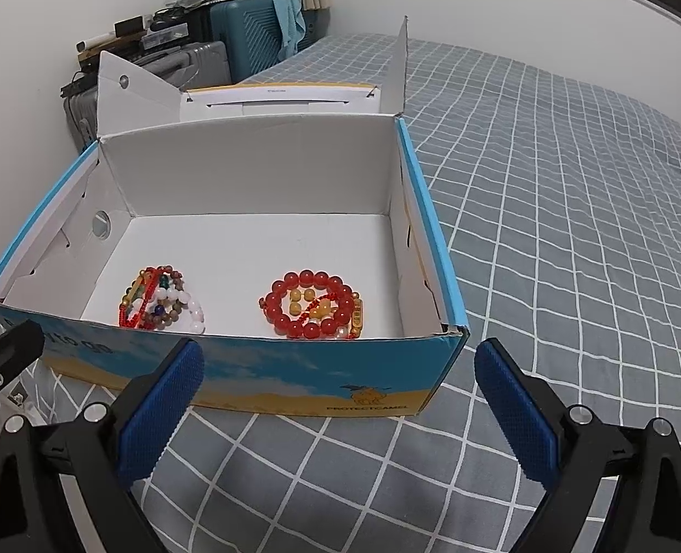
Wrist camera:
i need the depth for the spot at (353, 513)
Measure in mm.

175 millimetres

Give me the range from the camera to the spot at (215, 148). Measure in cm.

31 centimetres

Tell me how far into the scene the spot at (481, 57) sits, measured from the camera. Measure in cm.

83 centimetres

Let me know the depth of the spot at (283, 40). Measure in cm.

87 centimetres

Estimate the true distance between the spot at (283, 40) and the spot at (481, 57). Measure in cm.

63 centimetres

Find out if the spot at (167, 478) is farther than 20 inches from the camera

no

